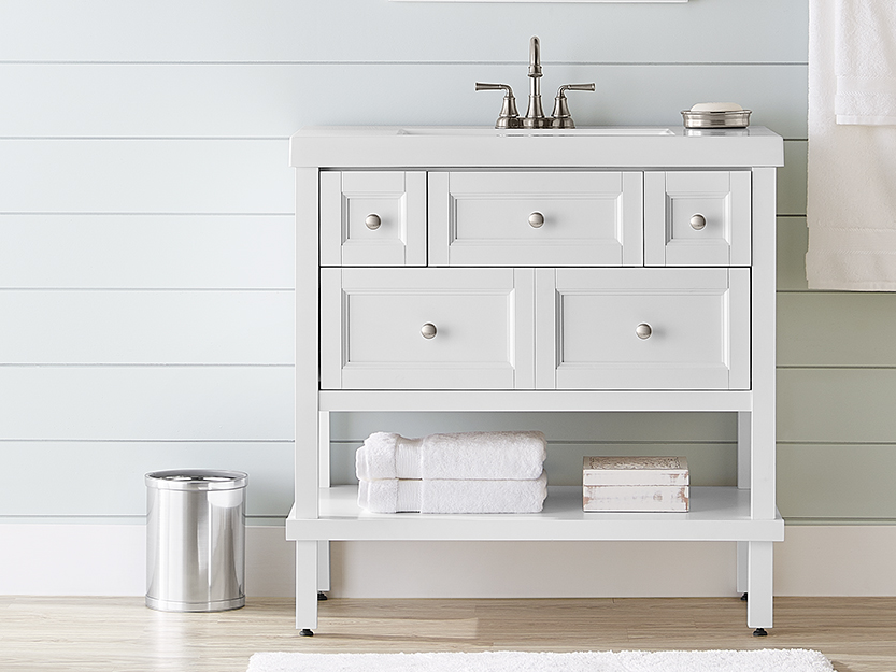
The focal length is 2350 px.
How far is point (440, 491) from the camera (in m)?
4.508
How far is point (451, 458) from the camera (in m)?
4.510
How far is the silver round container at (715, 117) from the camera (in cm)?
453.0
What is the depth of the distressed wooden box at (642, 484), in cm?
452.4
